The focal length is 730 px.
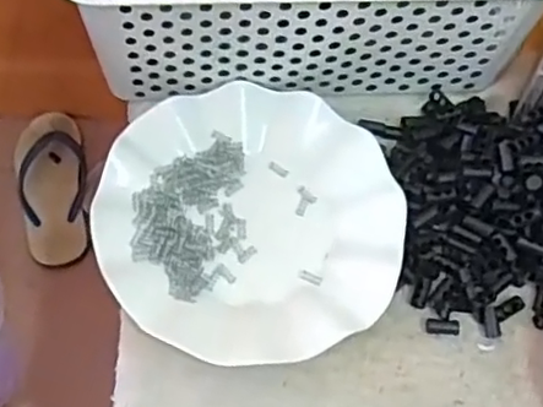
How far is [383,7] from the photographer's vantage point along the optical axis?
0.42 metres

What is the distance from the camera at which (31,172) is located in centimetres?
97.9

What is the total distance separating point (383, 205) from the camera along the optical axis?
17.80 inches

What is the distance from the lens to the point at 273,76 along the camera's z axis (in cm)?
47.7

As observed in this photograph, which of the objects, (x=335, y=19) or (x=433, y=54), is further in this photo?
(x=433, y=54)

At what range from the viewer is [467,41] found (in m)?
0.46

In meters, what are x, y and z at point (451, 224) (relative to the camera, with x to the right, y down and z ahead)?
(0.111, 0.013, 0.455)

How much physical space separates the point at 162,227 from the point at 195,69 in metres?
0.10

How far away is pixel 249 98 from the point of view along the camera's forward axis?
48.7 cm

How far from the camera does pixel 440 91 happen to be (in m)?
0.51

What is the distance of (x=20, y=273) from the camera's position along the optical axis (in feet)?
3.06

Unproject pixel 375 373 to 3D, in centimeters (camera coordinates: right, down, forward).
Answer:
(6.0, 9.8, 42.3)

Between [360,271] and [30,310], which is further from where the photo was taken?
[30,310]

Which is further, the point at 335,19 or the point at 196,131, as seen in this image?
the point at 196,131

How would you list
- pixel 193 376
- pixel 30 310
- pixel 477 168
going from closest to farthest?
1. pixel 193 376
2. pixel 477 168
3. pixel 30 310

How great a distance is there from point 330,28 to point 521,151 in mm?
135

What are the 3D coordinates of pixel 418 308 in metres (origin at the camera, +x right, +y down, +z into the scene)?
(0.088, 0.063, 0.439)

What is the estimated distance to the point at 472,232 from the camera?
451mm

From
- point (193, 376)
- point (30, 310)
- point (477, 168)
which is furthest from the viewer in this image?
point (30, 310)

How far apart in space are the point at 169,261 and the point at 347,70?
0.561ft

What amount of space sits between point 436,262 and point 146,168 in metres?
0.19

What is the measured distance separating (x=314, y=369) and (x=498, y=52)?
233mm

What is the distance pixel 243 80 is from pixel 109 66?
0.09 meters
